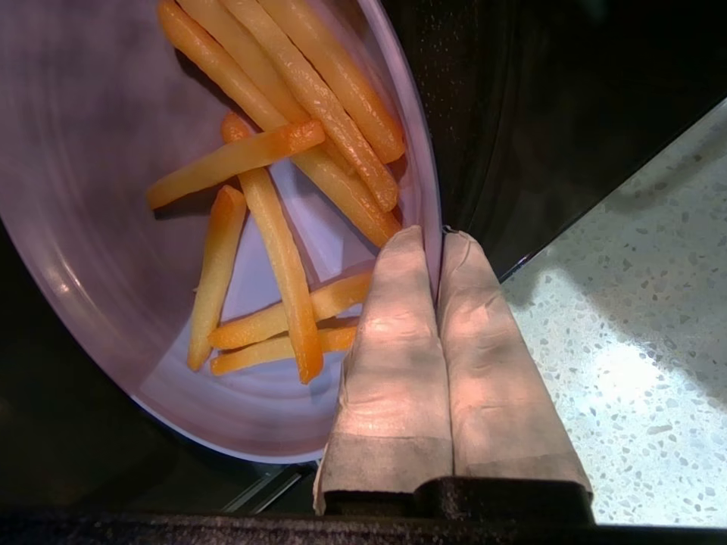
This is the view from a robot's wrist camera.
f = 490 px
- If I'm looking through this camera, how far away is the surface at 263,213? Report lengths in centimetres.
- Around 17.4 centimetres.
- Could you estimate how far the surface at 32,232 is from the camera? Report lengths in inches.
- Around 8.1 inches.
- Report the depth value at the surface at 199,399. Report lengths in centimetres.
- Around 20.6 centimetres.
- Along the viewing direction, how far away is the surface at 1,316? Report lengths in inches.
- Around 10.4 inches.
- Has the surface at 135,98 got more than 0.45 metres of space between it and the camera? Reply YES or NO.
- NO.
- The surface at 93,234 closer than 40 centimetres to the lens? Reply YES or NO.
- YES.
